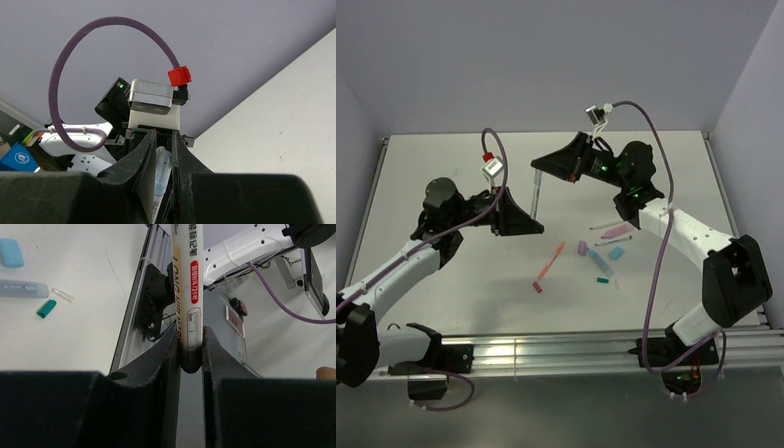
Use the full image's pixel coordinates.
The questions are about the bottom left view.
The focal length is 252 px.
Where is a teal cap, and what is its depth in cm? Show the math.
Pixel: (45, 309)
Edge pixels: (39, 315), (54, 300)
Span in the image = sqrt((54 - 39)^2 + (315 - 300)^2) = 21 px
True span: about 3.1 cm
Depth = focal length * true span / span in the image = 252 * 3.1 / 21 = 37.2 cm
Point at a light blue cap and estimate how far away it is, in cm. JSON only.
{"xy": [10, 252], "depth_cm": 34.9}
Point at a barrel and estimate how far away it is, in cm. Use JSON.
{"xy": [185, 261], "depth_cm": 9.2}
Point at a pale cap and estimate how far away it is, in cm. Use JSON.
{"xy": [61, 295], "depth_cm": 40.6}
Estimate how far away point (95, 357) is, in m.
0.416
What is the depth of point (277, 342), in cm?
147.3
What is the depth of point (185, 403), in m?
0.563
